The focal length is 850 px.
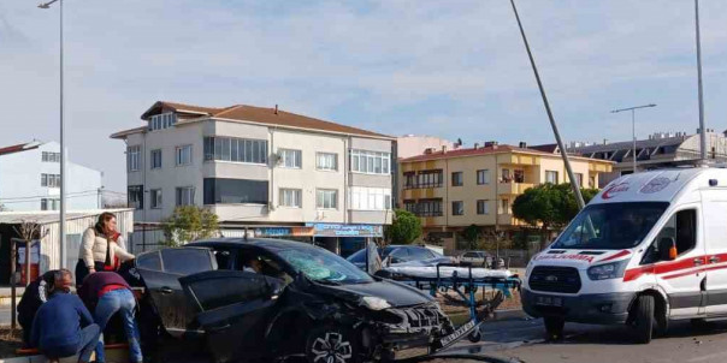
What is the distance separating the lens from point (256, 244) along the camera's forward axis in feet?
35.2

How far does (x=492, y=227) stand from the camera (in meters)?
74.5

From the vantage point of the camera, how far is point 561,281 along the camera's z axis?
12.3 m

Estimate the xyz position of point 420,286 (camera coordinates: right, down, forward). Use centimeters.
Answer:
(109, 202, 1618)

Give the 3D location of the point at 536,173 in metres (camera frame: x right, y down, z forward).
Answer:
(15.61, -0.70, 76.59)

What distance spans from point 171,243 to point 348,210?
1825 centimetres

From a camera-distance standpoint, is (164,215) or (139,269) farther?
(164,215)

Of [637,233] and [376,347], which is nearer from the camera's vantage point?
[376,347]

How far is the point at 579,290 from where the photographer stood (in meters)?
12.0

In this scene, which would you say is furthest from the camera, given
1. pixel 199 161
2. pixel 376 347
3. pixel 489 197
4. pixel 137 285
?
pixel 489 197

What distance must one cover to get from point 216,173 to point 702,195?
43.7m

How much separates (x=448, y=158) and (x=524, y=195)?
999 centimetres

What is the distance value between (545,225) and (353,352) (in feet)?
206

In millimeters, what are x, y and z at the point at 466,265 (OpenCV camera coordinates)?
(2279, 1853, 18725)

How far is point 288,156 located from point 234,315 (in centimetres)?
4952

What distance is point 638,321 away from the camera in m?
12.0

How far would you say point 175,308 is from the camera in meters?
10.4

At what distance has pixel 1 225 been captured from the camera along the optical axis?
39910 mm

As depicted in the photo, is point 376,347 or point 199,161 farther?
point 199,161

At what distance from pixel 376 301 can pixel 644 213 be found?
218 inches

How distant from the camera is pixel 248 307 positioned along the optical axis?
9676 mm

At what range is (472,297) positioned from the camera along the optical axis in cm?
1468

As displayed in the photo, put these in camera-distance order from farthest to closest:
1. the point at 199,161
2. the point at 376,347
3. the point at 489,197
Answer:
the point at 489,197
the point at 199,161
the point at 376,347
